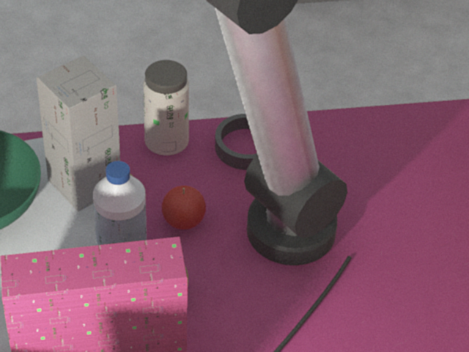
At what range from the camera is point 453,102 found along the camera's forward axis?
1.878m

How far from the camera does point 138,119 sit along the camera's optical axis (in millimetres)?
2944

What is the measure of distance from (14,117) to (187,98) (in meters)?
1.297

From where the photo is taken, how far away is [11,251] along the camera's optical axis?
1.647 metres

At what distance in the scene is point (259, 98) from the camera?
1404 millimetres

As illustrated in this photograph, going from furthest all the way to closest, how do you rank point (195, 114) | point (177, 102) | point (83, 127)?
point (195, 114) → point (177, 102) → point (83, 127)

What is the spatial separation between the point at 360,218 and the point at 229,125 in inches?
9.60

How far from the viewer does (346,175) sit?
1765mm

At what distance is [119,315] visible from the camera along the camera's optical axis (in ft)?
4.711

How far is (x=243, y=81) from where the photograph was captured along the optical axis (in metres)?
1.387

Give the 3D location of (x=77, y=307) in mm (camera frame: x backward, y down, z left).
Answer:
(-1412, 150, 179)

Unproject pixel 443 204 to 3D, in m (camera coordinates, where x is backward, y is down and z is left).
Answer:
(-1.732, 0.040, -0.293)

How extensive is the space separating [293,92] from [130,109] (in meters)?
1.582

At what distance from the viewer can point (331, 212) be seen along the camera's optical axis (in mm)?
1619

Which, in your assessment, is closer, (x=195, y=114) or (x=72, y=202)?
(x=72, y=202)

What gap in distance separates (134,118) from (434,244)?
138.3 cm

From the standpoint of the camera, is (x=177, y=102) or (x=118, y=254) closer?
(x=118, y=254)
